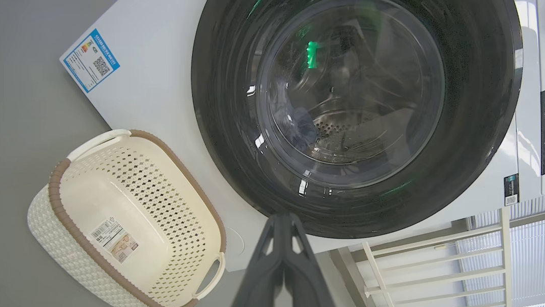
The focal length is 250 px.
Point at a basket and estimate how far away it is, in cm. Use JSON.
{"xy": [125, 224], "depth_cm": 47.2}
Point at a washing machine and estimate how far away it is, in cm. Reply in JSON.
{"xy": [385, 117], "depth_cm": 41.2}
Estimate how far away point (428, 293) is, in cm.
168.6
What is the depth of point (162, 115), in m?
0.455
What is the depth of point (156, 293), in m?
0.444
